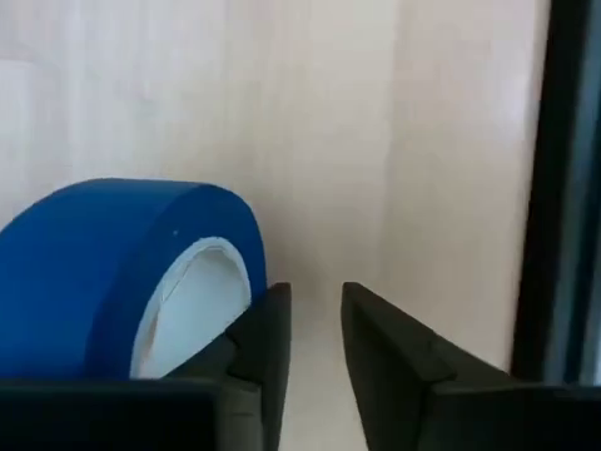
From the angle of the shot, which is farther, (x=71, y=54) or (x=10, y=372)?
(x=71, y=54)

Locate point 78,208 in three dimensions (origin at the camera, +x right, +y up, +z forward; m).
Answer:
(-0.043, 0.003, 0.075)

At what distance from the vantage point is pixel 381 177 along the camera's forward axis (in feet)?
0.398

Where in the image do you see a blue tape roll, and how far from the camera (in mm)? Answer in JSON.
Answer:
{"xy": [99, 288], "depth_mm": 63}

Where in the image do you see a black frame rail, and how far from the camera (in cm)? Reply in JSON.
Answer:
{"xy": [567, 188], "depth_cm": 13.1}

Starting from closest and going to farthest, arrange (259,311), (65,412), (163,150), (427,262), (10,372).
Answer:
(65,412), (10,372), (259,311), (163,150), (427,262)

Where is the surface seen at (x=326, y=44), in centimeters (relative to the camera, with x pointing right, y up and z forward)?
(0.7, 5.1, 11.4)

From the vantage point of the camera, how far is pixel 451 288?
130 mm

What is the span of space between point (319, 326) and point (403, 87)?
75 mm

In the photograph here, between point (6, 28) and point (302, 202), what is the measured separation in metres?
0.088

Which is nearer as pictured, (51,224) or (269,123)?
(51,224)

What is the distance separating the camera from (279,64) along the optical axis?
0.112 meters

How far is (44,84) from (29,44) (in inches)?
0.40

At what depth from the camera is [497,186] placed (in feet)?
0.426

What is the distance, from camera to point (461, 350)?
0.070 metres

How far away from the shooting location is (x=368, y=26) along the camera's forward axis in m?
0.116

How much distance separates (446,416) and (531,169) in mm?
105

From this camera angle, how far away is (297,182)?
0.381ft

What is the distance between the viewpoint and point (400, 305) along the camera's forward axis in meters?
0.127
